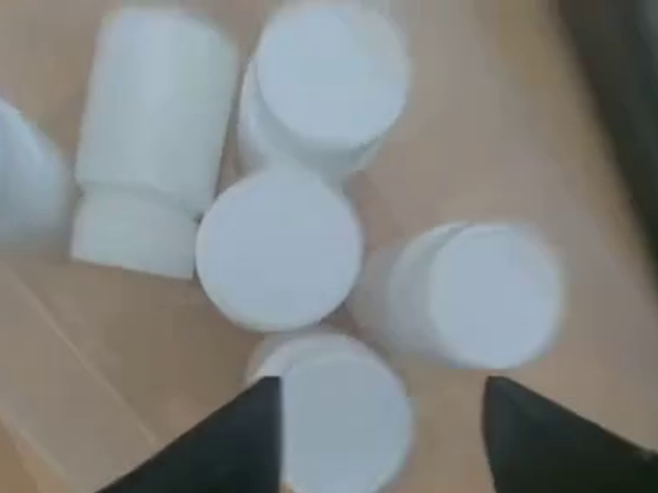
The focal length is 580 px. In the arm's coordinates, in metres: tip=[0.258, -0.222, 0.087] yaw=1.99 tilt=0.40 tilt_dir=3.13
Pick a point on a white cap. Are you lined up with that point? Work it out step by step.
White cap: pixel (279, 250)
Going straight down, the gripper lands at: (347, 399)
Gap right in the image ≈ -0.016 m
Gap up in the image ≈ 0.035 m
Image right, in the arm's axes = (cos(yaw), sin(yaw)) = (cos(1.99), sin(1.99)) = (-0.407, 0.913)
Image up, in the arm's axes = (-sin(yaw), cos(yaw)) = (-0.913, -0.407)
Move = gap right · image right + gap up · image up = -0.016 · (-0.407, 0.913) + 0.035 · (-0.913, -0.407) = (-0.025, -0.029) m
New position = tip + move = (0.258, -0.222) + (-0.025, -0.029) = (0.233, -0.251) m
Distance to move = √((-0.025)² + (-0.029)²) = 0.038 m
Lined up (within 0.02 m)? 0.038 ≥ 0.02, so no
